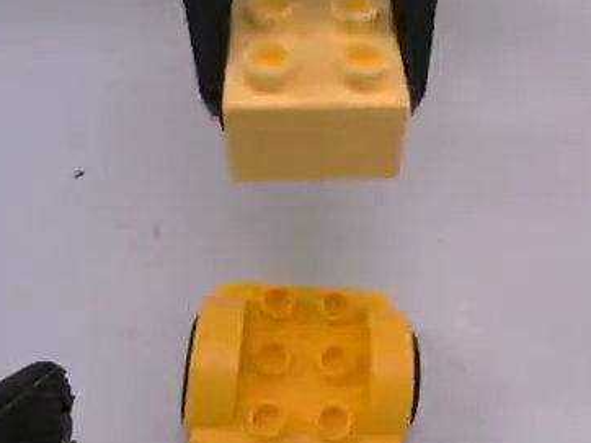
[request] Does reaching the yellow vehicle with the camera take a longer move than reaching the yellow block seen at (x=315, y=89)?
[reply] Yes.
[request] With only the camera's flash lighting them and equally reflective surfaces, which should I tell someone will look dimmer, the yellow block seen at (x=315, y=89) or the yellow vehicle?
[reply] The yellow vehicle.
